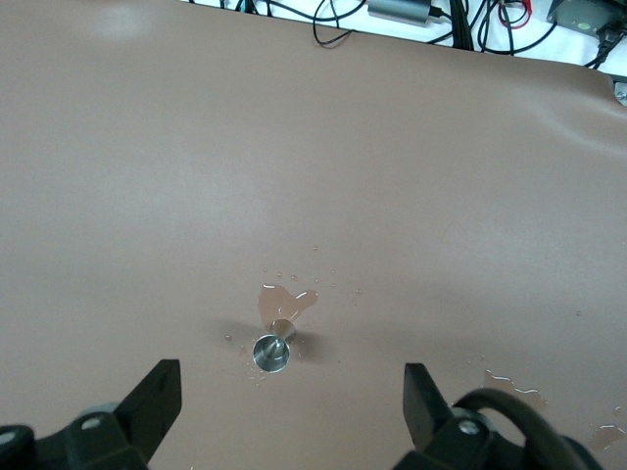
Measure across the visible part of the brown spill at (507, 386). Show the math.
True span ~ 10.7 cm
Opposite edges: (484, 376), (546, 404)
Span in pixels = sqrt((546 - 484)**2 + (404 - 376)**2) = 68 px
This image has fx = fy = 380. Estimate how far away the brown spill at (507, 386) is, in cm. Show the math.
Depth = focal length * true span / span in pixels = 380 * 10.7 / 68 = 59.8 cm
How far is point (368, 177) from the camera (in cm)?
59.6
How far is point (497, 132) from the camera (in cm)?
59.1
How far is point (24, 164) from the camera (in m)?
0.609
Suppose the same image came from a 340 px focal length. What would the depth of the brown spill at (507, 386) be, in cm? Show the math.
Depth = focal length * true span / span in pixels = 340 * 10.7 / 68 = 53.5 cm
